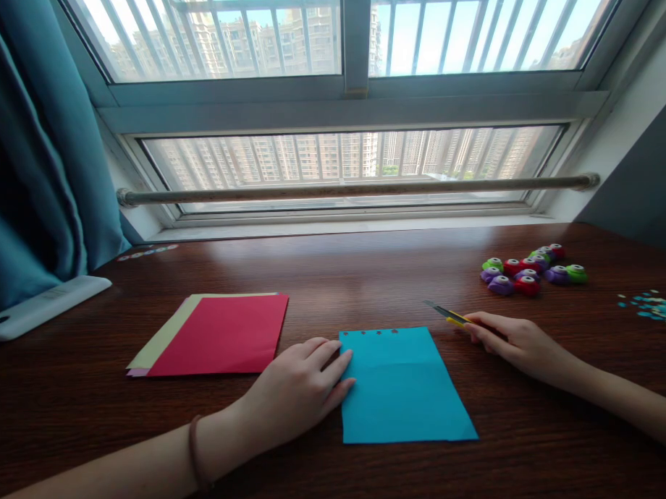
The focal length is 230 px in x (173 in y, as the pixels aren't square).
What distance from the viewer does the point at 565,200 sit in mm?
631

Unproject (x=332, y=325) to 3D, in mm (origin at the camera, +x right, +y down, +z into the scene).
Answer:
(-1, 147, 335)

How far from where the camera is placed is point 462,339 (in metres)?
0.304

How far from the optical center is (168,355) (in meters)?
0.300

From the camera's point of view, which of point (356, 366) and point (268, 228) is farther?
point (268, 228)

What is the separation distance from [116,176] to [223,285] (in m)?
0.481

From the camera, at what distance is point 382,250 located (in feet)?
1.765

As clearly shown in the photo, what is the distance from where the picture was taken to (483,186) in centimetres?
56.1

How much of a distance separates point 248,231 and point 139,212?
0.296 metres

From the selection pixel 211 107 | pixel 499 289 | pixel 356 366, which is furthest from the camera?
pixel 211 107

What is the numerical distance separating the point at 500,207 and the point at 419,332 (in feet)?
2.158

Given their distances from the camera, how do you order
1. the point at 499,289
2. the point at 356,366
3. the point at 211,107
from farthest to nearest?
the point at 211,107 > the point at 499,289 > the point at 356,366

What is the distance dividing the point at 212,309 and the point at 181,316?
1.71 inches

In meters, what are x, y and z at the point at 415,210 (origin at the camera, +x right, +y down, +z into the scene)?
(0.276, -0.172, 0.745)

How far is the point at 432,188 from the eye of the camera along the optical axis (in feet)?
1.814

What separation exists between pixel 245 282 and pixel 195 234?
0.332m

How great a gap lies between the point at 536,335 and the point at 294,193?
0.534 metres

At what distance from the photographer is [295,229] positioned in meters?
0.646

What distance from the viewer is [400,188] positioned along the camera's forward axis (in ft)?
1.800

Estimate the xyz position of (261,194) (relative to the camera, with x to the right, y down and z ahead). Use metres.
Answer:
(-0.175, -0.179, 0.545)

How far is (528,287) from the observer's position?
36.6 cm

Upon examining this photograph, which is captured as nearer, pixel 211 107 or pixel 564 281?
pixel 564 281
